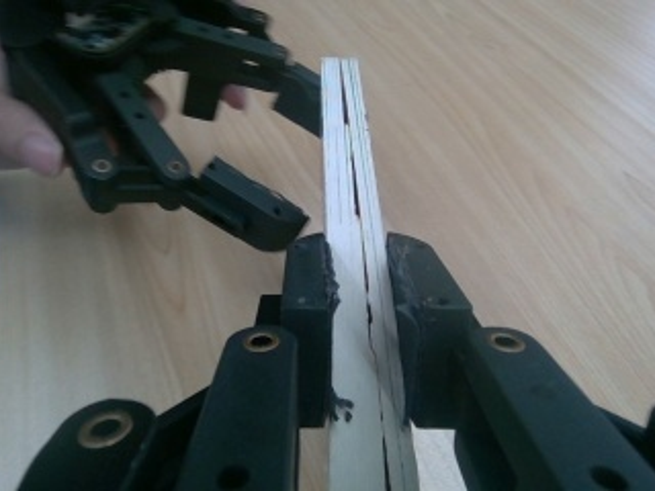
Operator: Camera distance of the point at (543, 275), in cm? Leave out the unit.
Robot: 24.7
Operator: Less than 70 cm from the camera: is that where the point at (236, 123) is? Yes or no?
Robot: Yes.
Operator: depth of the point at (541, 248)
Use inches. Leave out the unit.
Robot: 10.1
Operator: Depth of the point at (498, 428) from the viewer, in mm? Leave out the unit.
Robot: 61
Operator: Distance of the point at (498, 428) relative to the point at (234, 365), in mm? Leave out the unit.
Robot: 38
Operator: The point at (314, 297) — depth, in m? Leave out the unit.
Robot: 0.082
